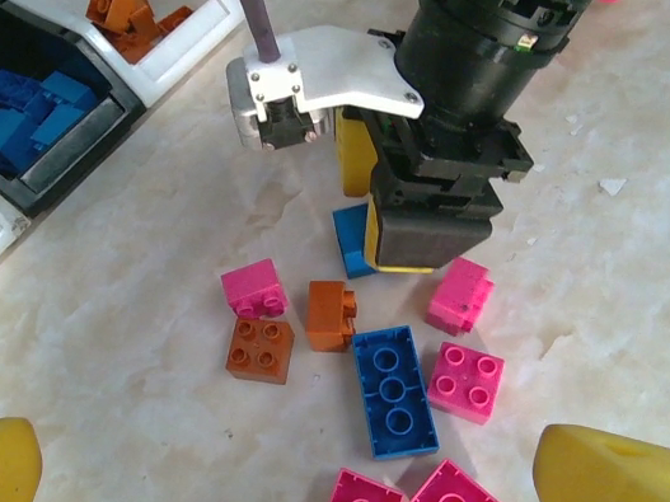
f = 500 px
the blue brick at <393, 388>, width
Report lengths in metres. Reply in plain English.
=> The width across the blue brick at <393, 388> works out to 0.032 metres.
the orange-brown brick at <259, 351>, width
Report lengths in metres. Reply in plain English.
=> The width across the orange-brown brick at <259, 351> works out to 0.034 metres.
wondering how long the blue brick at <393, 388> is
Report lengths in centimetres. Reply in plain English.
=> From one end to the other, the blue brick at <393, 388> is roughly 6.4 centimetres.
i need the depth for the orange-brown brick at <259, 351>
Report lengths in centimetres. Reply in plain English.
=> In camera coordinates, the orange-brown brick at <259, 351> has a depth of 28.2 centimetres.
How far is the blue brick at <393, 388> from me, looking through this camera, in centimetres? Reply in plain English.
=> From where the picture was taken, the blue brick at <393, 388> is about 26.0 centimetres away.
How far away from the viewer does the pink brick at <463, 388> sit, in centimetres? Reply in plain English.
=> From where the picture was taken, the pink brick at <463, 388> is about 25.0 centimetres away.
